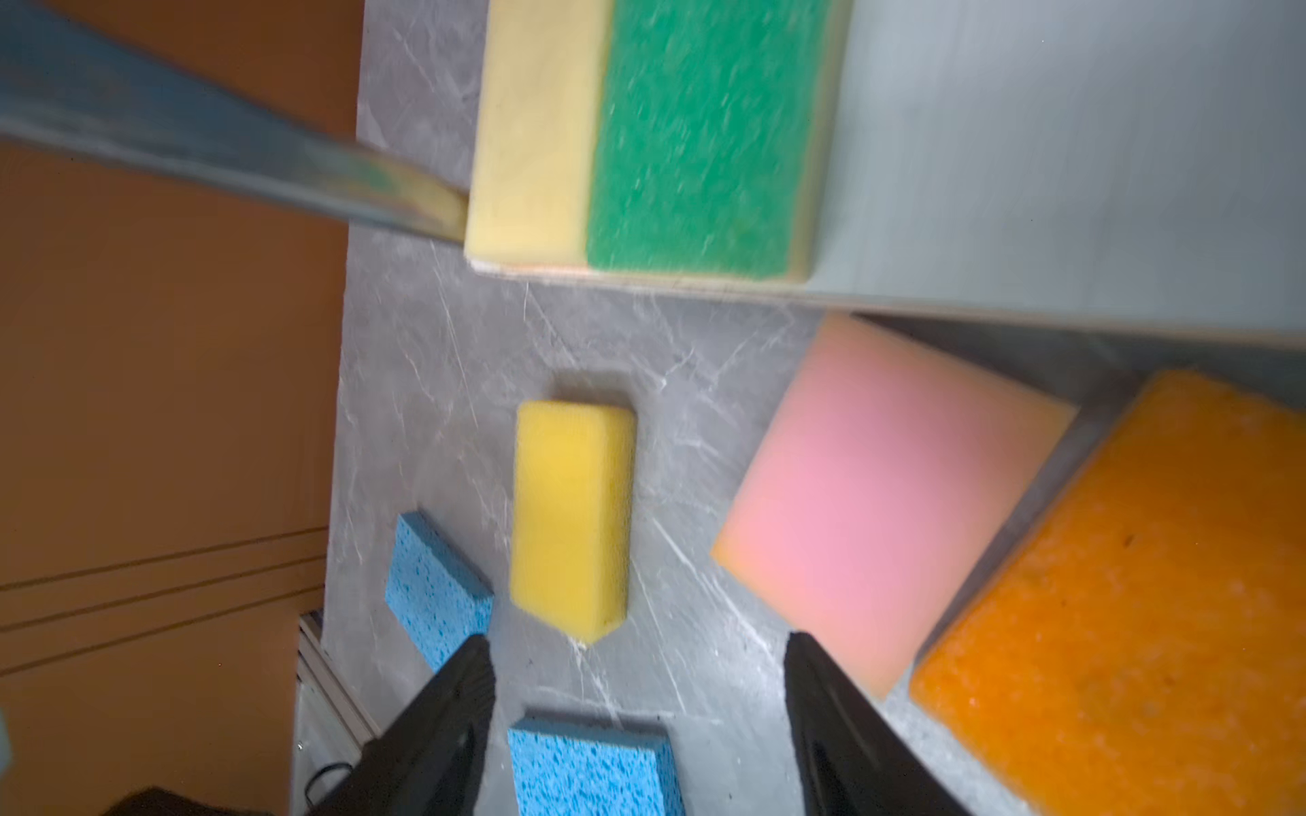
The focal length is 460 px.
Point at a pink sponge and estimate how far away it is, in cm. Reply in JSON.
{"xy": [905, 449], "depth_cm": 14.0}
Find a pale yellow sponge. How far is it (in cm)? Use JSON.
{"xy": [573, 440], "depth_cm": 23.6}
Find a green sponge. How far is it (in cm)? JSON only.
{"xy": [723, 72], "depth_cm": 12.0}
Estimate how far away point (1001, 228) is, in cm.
9.9
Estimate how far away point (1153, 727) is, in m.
0.115
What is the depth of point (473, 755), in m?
0.084
